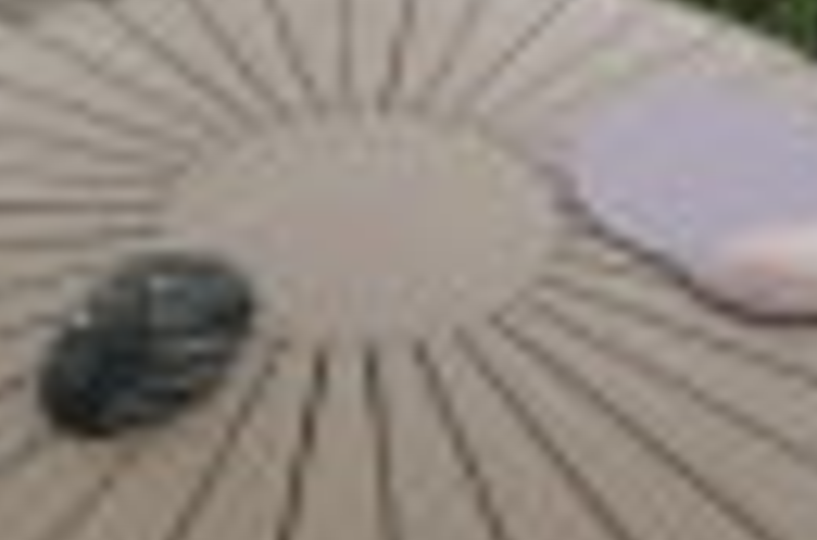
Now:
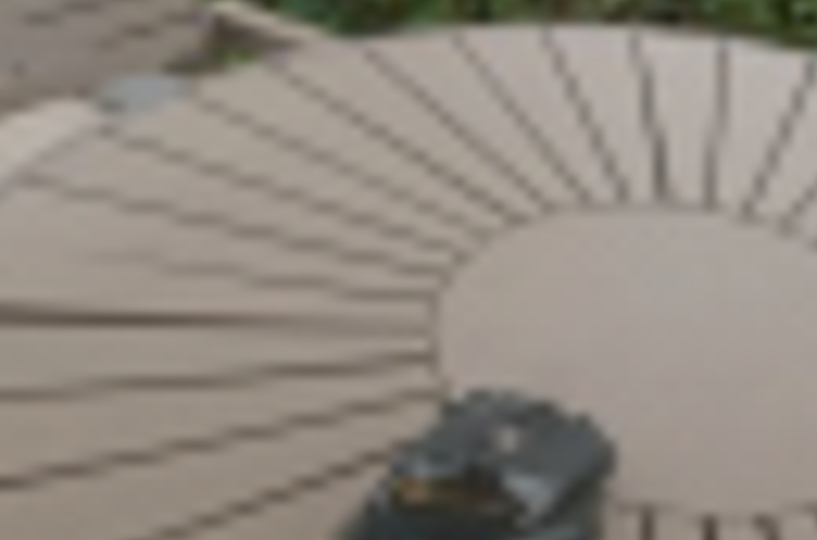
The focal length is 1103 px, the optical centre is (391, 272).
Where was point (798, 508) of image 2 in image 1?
[399, 342]
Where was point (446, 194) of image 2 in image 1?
[207, 107]
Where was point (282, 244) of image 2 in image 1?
[70, 150]
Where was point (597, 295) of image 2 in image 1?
[300, 183]
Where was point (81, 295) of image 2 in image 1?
out of view
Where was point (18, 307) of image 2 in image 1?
out of view
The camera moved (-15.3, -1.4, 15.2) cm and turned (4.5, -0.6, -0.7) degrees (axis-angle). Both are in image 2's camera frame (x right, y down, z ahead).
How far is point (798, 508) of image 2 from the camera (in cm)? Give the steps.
Match in image 1: (399, 342)
Lens distortion: too large to triangulate
Depth by eye ≈ 41.9 cm
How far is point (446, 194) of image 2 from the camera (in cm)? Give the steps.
Match in image 1: (207, 107)
Lens distortion: small
With the camera's turn undone = (207, 107) rotated by (-4.5, 0.6, 0.7) degrees = (222, 193)
Parallax in x = 222 - 446 = -224 px
Pixels from centre = 222 - 391 = -169 px
Depth = (focal length * move right - pixels from centre * move ahead) / parallax = (1103 * (-15.3) - (-169) * 15.2) / (-224) = (-16875.9 - (-2568.8)) / (-224) = -14307.1 / (-224) = 63.9 cm
